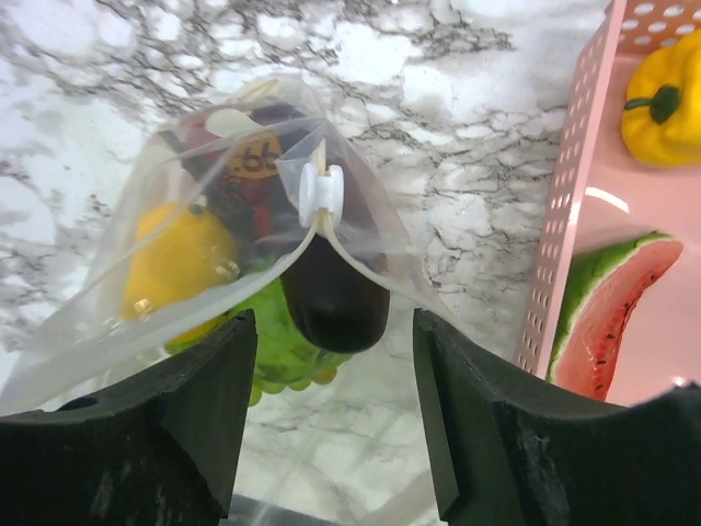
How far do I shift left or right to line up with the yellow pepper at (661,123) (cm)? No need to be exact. right 18
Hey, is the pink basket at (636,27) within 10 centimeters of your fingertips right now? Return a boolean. False
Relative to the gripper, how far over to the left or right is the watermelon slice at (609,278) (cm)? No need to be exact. right 16
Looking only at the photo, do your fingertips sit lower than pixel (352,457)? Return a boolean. False
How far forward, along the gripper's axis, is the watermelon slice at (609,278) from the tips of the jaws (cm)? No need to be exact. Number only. 8
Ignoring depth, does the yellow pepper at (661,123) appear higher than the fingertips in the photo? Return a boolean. True
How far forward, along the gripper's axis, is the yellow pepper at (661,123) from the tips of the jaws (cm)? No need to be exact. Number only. 13
